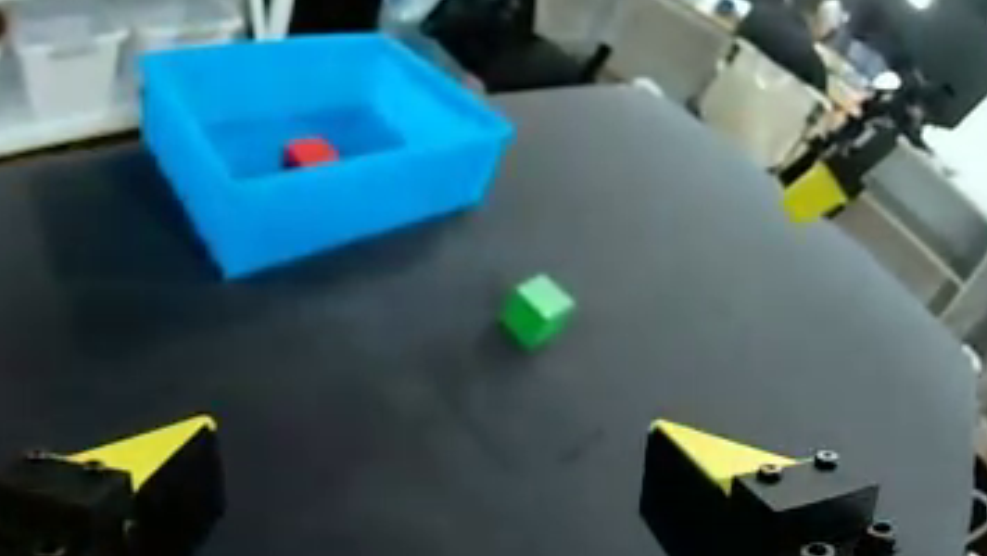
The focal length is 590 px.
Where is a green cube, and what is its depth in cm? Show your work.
Position in the image: (537, 309)
Edge pixels: (510, 335), (560, 286)
Apparent size = √((560 - 510)² + (335 - 286)²) = 70 px
Real size ≈ 4.4 cm
Distance = focal length × real size / apparent size = 590 × 4.4 / 70 = 37.1 cm
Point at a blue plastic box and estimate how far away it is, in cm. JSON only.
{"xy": [223, 101], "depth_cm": 43.1}
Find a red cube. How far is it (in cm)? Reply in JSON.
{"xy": [298, 151], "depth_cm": 39.8}
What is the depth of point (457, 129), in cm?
46.0
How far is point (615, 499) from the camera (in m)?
0.283
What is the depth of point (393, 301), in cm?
35.8
